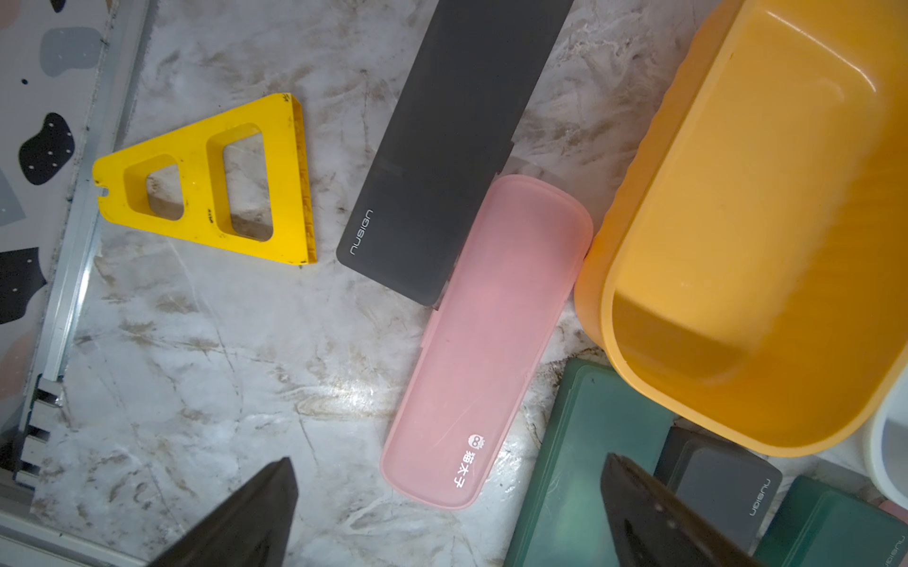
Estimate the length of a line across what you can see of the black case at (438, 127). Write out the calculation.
Physical span: about 7.0 cm
Opposite edges: (395, 109), (508, 156)
Apparent span = sqrt((508 - 395)^2 + (156 - 109)^2) = 122 px
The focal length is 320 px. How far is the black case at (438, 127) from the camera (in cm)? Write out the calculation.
Distance = focal length * physical span / apparent span = 320 * 7.0 / 122 = 18.4 cm
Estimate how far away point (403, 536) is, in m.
0.24
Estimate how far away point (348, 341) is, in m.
0.22
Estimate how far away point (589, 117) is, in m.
0.21
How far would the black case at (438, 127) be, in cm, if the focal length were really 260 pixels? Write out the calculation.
Distance = focal length * physical span / apparent span = 260 * 7.0 / 122 = 14.9 cm
